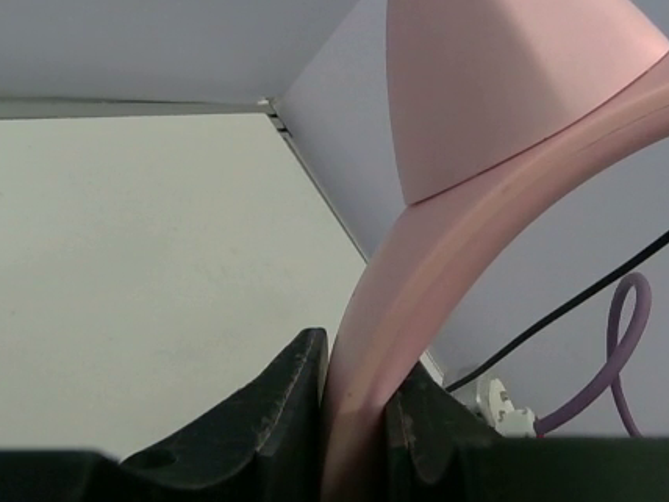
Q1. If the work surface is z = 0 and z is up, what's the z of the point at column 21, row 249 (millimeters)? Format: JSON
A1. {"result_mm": 0}

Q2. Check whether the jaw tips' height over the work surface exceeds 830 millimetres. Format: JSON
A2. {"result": false}

